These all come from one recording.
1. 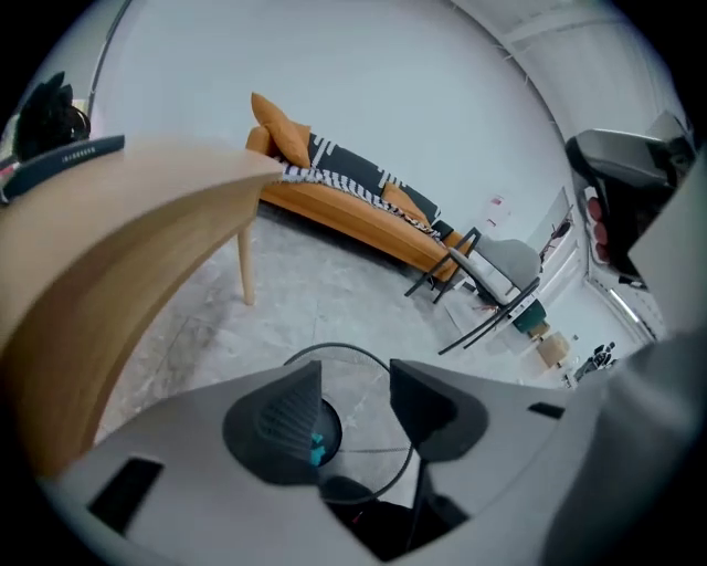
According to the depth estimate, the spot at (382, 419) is 42.6 cm from the camera.
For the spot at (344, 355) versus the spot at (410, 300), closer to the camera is the spot at (344, 355).
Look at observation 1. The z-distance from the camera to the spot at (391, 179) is 134.3 cm.
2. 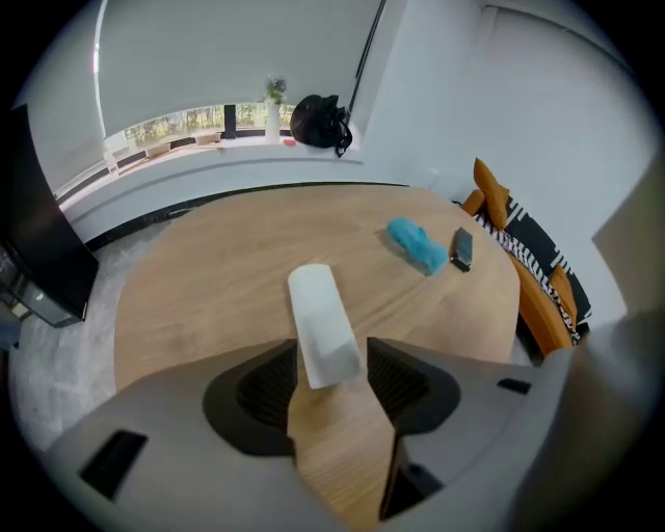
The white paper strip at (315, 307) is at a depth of 13.0 cm.
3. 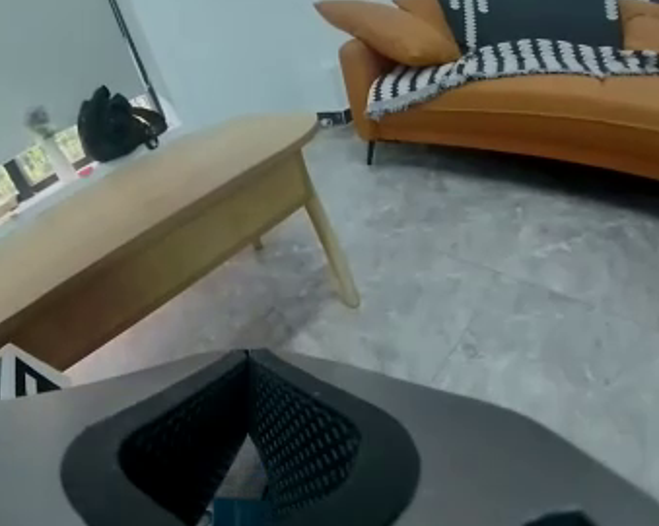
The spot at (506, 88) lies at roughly 69.7 cm from the camera.
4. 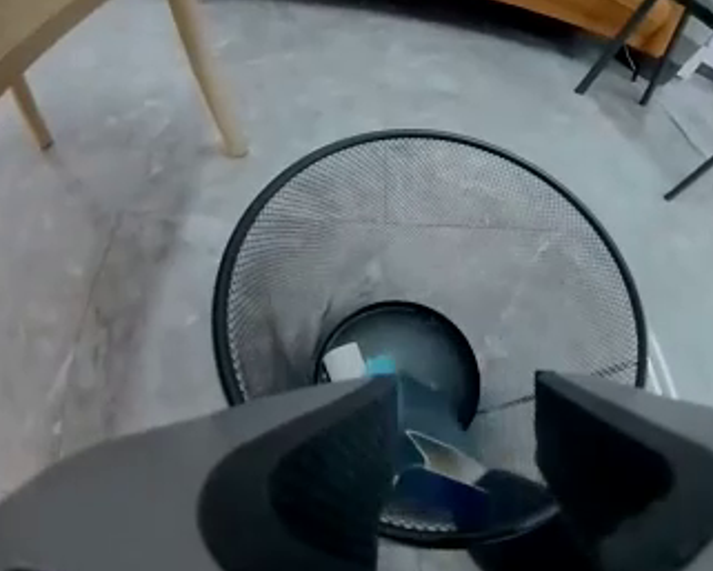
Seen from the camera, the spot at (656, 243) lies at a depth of 48.9 cm.
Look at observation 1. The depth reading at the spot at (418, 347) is 76.1 cm.
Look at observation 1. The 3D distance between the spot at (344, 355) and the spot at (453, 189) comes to 182.2 cm.
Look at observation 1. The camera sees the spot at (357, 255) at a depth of 120.9 cm.
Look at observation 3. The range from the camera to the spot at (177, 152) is 52.4 cm.
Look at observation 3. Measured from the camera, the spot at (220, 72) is 130.8 cm away.
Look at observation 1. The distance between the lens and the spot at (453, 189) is 144.0 cm.
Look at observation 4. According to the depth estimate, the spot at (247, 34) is 72.3 cm from the camera.
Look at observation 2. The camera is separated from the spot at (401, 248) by 24.6 cm.
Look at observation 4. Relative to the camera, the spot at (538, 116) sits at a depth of 64.7 cm.
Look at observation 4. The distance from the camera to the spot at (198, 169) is 52.5 cm.
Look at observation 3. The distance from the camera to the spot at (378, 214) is 98.9 cm.
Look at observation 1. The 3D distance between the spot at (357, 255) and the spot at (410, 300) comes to 49.0 cm.
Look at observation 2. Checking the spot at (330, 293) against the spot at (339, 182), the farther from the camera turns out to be the spot at (339, 182).
